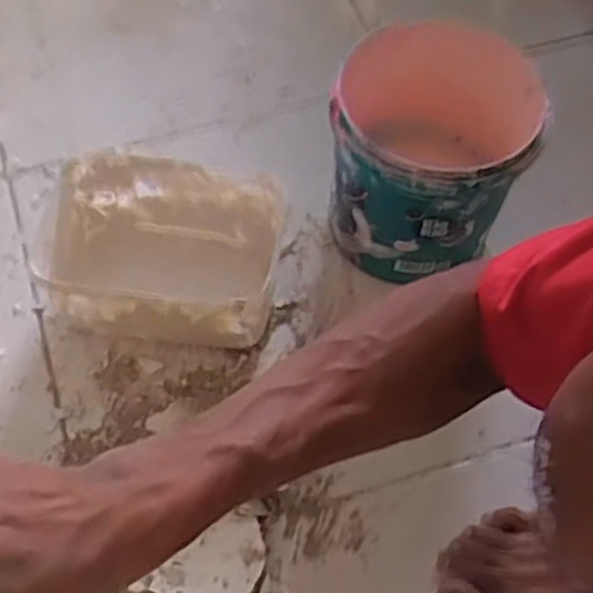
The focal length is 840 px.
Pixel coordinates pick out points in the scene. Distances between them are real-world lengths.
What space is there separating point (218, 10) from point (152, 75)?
11.2cm

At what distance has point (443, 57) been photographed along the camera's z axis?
2.264 feet

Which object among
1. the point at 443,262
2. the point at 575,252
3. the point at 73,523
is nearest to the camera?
the point at 73,523

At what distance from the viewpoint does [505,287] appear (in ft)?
1.275

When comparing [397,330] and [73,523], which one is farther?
[397,330]

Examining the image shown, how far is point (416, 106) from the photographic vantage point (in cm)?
73.4

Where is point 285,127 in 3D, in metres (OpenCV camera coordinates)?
(-0.011, -0.167, 0.843)

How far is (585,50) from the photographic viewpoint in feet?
3.002

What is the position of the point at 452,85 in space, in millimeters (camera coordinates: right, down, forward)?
(131, -177, 722)

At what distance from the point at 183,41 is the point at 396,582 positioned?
580 mm

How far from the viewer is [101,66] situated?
34.19 inches

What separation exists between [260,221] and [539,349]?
0.398 m

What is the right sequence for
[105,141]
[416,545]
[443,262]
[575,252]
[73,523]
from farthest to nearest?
[105,141]
[443,262]
[416,545]
[575,252]
[73,523]

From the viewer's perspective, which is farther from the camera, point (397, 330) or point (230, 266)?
point (230, 266)

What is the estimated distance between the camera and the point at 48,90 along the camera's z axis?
0.850 metres

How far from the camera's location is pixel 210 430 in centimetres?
36.3

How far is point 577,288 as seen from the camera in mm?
348

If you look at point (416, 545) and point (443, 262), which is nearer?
point (416, 545)

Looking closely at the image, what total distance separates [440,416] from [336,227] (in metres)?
0.337

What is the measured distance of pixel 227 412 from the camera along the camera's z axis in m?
0.374

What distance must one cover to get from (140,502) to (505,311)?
0.590 feet

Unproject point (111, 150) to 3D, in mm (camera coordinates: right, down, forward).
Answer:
(-181, -143, 825)

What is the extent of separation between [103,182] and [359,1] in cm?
43.4
